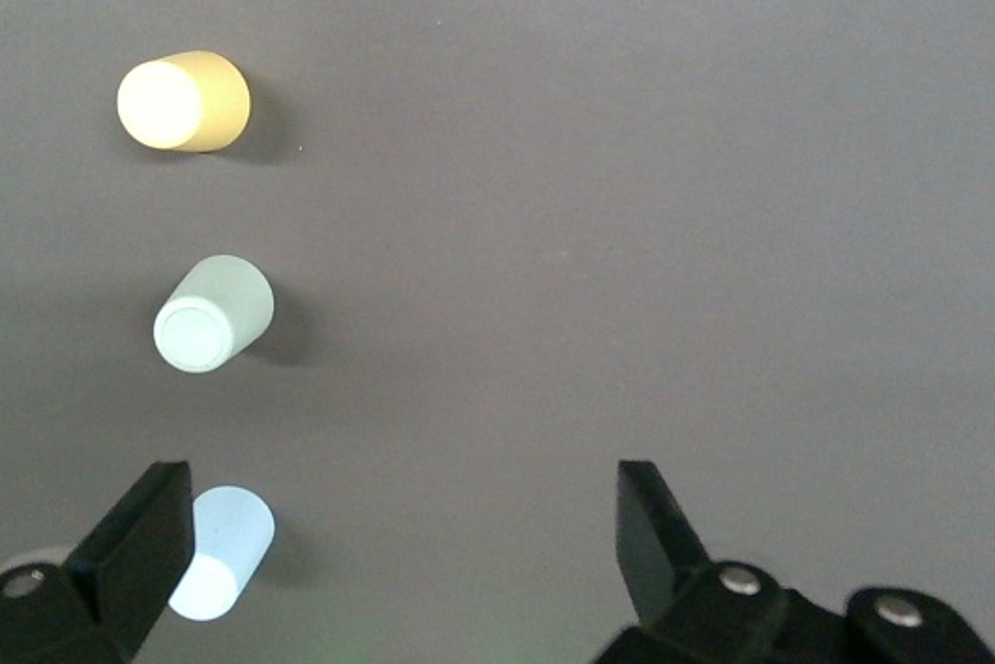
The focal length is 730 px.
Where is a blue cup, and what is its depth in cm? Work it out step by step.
Pixel: (223, 552)
Endpoints: (208, 620), (241, 487)
Apparent span = √((241 - 208)² + (620 - 487)²) = 137 px
True span ≈ 10.6 cm
Depth = focal length · true span / apparent span = 730 · 10.6 / 137 = 56.5 cm
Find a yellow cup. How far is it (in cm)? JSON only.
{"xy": [184, 104], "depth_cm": 47.1}
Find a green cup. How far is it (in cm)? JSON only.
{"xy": [212, 314], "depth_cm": 49.5}
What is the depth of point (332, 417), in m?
0.609
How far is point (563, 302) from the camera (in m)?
0.589
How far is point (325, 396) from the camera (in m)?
0.605
